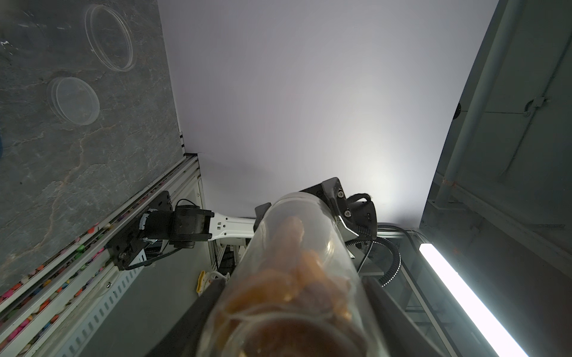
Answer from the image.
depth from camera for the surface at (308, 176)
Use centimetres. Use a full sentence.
The depth of the surface at (308, 176) is 77.1 centimetres.
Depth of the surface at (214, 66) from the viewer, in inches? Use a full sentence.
From where the picture was taken, the surface at (214, 66) is about 24.0 inches away.
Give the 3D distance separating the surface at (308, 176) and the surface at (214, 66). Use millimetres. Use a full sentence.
The surface at (214, 66) lies at a distance from the surface at (308, 176) of about 465 millimetres.
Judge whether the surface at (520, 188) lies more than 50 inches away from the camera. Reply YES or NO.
YES
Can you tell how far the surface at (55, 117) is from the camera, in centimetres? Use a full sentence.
The surface at (55, 117) is at a depth of 27.7 centimetres.
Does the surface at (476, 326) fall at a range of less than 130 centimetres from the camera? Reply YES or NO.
YES
